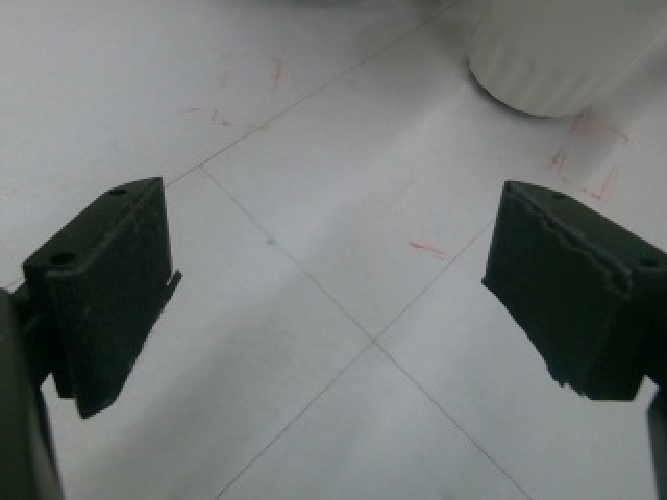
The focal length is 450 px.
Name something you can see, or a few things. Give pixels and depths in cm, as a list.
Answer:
- small white cup [555,53]: 18.0 cm

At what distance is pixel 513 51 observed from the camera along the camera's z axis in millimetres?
189

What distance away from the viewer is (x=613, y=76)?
0.190 meters

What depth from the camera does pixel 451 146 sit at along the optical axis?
0.197 metres

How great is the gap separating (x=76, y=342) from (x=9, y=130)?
13.7 cm

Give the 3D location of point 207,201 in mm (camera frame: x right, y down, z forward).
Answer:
(-47, -18, 165)

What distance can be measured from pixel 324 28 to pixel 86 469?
204 millimetres

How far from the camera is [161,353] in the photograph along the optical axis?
0.137m

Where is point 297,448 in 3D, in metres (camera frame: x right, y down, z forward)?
(-0.011, 0.058, 0.131)

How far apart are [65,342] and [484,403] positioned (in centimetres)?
12.4

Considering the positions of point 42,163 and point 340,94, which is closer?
point 42,163

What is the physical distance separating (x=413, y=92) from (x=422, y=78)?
11 millimetres

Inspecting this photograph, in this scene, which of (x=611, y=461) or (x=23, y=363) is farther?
(x=611, y=461)

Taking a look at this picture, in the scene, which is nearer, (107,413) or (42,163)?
(107,413)

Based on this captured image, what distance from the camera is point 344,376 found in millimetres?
144

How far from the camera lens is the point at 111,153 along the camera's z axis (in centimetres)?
16.7

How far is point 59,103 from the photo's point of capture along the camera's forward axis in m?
0.173

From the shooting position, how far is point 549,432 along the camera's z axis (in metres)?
0.147
